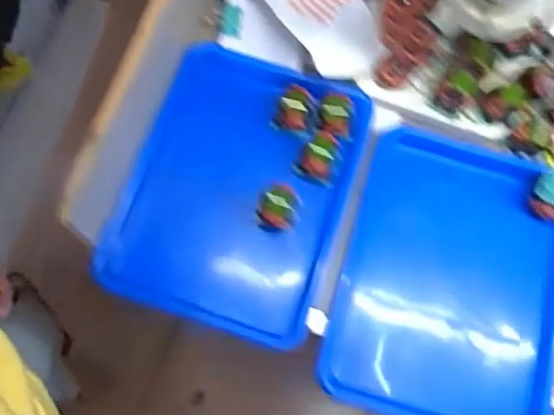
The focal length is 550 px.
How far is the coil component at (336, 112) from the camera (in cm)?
66.7
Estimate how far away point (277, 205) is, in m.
0.617
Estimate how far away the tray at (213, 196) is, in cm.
65.0
